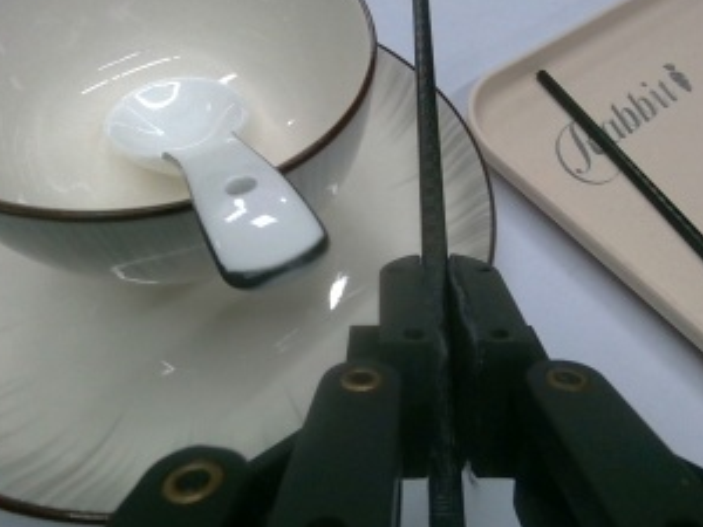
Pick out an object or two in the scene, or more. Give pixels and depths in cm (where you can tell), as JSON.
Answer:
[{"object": "bowl", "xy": [31, 221], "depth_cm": 9.9}, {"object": "white spoon", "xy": [209, 172], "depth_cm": 9.8}, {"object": "plate", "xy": [123, 408], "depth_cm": 14.4}, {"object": "held chopstick", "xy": [430, 162]}]

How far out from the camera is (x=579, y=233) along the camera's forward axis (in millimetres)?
181

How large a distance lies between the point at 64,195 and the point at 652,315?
0.196 meters

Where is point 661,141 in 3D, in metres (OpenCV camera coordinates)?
(0.138, -0.054, 0.216)

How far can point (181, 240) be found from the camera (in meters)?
0.109

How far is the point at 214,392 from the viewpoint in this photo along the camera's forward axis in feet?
0.491

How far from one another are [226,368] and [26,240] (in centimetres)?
6.5

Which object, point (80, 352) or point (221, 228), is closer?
point (221, 228)

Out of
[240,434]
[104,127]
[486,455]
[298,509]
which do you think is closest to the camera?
[298,509]

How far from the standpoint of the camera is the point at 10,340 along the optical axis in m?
0.153

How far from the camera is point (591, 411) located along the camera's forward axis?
6.1 cm

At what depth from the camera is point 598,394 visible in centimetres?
6.4

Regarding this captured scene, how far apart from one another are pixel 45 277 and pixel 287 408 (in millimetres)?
88

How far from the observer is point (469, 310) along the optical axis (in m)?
0.083

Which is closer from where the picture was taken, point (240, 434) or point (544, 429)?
point (544, 429)

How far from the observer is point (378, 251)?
176 millimetres

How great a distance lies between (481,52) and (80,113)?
6.87 inches

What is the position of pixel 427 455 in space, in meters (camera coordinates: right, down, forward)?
(0.011, 0.028, 0.074)
